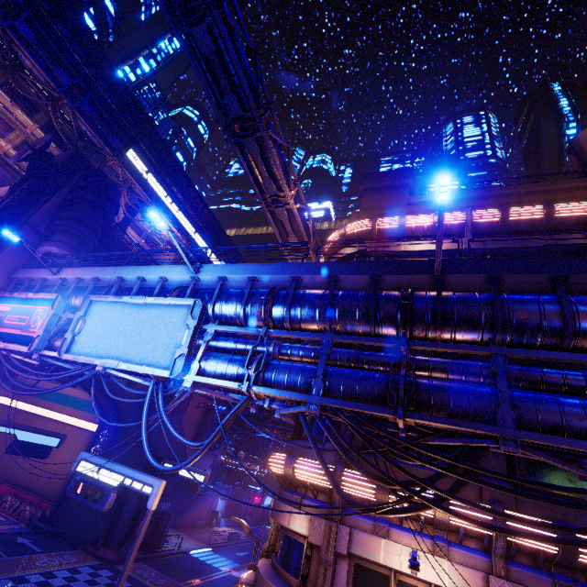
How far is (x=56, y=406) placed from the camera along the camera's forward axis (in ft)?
109

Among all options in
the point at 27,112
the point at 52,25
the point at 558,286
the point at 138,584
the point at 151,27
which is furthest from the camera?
the point at 151,27

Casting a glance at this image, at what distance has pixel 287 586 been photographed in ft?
34.0

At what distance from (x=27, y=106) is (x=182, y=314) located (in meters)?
46.3

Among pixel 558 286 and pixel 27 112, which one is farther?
pixel 27 112

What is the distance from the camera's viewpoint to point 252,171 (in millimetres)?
18781

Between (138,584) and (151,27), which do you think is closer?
(138,584)

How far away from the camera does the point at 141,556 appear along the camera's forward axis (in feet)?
82.9

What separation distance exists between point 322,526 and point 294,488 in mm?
2452

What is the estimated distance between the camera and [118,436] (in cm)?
2941

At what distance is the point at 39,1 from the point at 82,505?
52.5 metres

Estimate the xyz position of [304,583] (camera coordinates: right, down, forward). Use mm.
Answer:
(366, 10061, 10172)

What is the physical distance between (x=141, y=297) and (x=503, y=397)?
1336 centimetres

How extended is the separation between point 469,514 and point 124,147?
5344 centimetres

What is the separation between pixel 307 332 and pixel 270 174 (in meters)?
12.3

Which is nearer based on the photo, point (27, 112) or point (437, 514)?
point (437, 514)

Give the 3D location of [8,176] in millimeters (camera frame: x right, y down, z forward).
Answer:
(-34810, -14294, 35875)

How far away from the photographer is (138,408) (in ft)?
95.7

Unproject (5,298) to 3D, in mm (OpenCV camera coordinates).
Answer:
(-17061, 298, 17359)

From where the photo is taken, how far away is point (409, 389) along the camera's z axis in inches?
339

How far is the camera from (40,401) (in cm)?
3375

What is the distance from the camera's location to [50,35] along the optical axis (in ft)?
114

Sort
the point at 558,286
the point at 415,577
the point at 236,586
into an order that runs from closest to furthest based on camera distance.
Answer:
the point at 558,286
the point at 415,577
the point at 236,586
